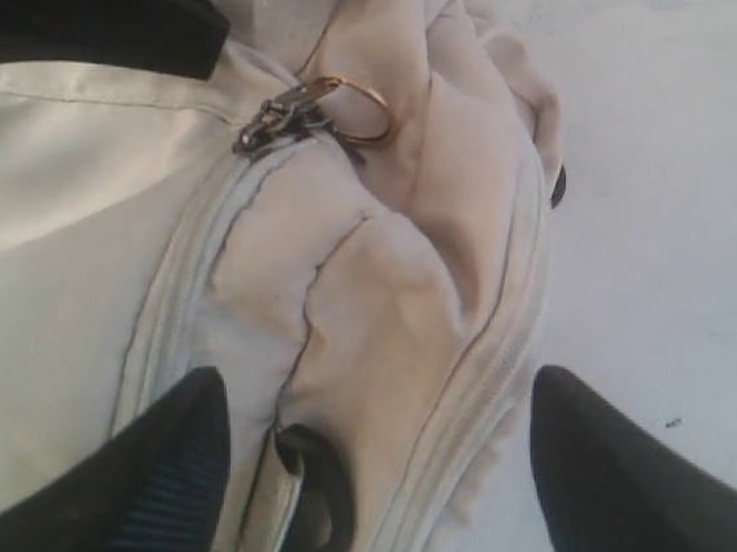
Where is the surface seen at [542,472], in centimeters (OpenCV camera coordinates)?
(3.0, 3.4, 11.4)

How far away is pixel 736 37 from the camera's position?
0.28 metres

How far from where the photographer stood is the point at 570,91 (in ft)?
0.98

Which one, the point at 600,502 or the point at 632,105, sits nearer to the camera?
the point at 600,502

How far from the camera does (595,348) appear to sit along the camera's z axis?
30.0cm

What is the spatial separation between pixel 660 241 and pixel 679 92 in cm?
6.7

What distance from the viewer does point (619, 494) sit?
0.270ft

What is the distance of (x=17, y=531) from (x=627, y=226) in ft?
0.91

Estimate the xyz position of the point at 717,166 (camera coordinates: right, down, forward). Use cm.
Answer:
(15.5, -4.9, 28.6)

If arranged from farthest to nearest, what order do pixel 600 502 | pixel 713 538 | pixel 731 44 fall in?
pixel 731 44 → pixel 600 502 → pixel 713 538

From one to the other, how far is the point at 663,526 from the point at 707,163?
25.9 centimetres

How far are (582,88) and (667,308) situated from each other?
10.8cm

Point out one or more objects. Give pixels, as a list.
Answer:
- black D-ring (323, 496)

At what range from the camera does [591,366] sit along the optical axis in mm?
301

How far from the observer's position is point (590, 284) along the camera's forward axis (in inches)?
11.85

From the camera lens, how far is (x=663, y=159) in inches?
11.48

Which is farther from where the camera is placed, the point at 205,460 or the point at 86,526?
the point at 205,460

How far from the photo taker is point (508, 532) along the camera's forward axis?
30.5 cm
